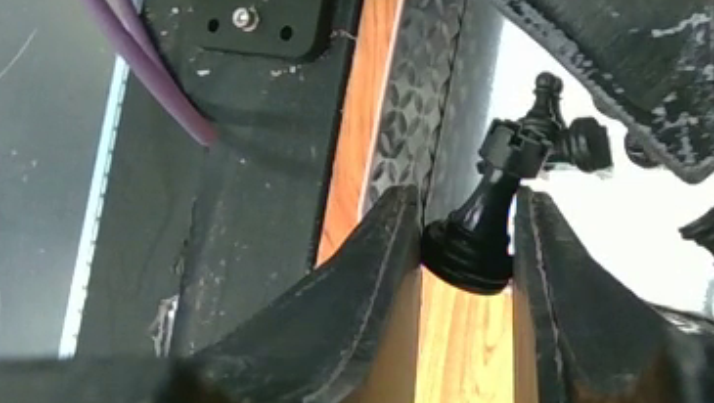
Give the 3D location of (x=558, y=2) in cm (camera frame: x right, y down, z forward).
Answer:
(2.8, -2.8, 11.2)

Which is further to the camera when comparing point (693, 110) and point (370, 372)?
point (693, 110)

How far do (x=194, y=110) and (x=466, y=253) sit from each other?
0.848 feet

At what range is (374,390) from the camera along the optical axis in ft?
0.24

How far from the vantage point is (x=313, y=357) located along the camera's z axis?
79 mm

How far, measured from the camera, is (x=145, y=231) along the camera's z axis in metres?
0.40

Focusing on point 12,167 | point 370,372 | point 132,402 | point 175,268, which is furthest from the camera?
point 12,167

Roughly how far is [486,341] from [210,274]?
12.9 cm

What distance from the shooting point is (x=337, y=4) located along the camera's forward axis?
34.6 centimetres

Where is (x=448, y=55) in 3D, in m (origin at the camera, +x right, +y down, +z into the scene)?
(0.035, -0.054, 0.308)

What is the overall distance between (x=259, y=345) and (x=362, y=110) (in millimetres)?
262

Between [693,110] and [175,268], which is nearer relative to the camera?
[693,110]

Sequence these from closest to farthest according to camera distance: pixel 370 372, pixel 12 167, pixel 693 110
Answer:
1. pixel 370 372
2. pixel 693 110
3. pixel 12 167

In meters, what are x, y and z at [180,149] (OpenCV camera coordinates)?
(-0.077, -0.024, 0.386)

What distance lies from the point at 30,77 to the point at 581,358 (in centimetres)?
41.9

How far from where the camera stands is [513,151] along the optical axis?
0.14 m

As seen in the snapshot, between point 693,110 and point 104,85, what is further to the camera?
point 104,85

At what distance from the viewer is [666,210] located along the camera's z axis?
270 mm

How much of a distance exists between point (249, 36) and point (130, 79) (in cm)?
7.4

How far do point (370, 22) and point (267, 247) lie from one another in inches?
4.04

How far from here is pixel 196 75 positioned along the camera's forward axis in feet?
1.26

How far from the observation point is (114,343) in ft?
1.32

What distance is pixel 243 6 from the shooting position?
1.195 ft
